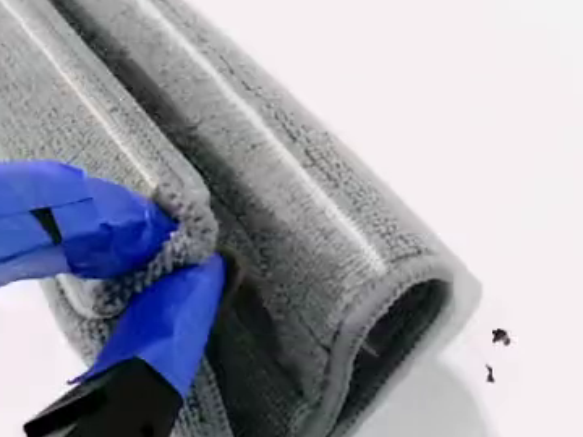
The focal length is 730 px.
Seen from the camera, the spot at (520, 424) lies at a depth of 16.4 centimeters.
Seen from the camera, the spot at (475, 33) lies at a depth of 16.9 centimeters.
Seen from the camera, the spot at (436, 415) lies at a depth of 17.6 centimeters.
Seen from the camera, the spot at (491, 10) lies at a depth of 16.7 centimeters.
